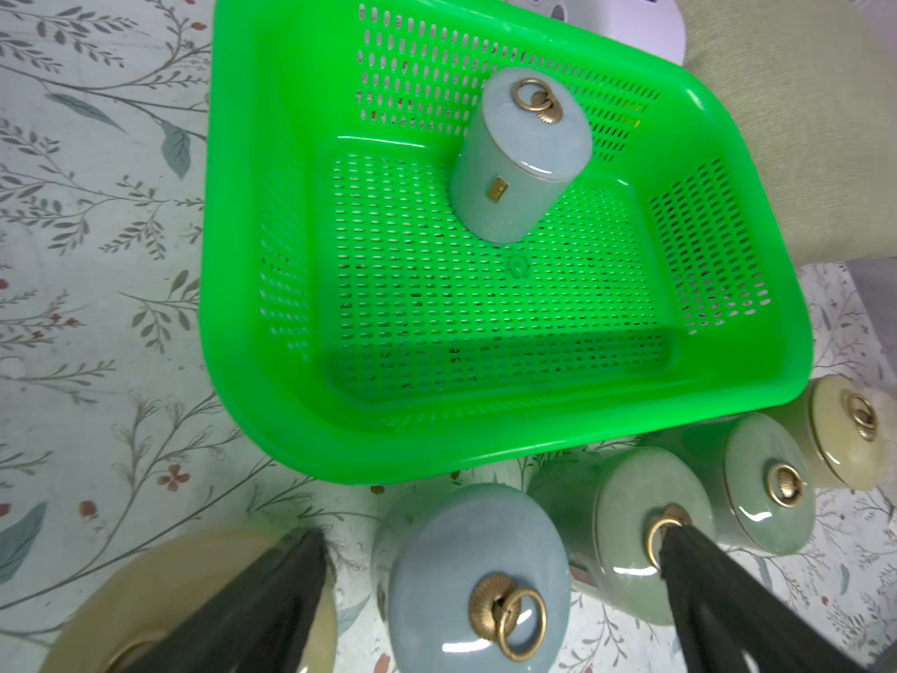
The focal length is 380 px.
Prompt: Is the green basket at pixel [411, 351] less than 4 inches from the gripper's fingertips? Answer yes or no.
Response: No.

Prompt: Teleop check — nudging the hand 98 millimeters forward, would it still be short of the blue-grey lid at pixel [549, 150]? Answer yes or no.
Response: Yes.

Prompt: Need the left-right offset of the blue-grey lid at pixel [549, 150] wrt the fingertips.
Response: Probably 2.9 centimeters to the right.

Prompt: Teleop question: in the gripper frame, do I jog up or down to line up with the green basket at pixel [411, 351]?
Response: You'd move down.

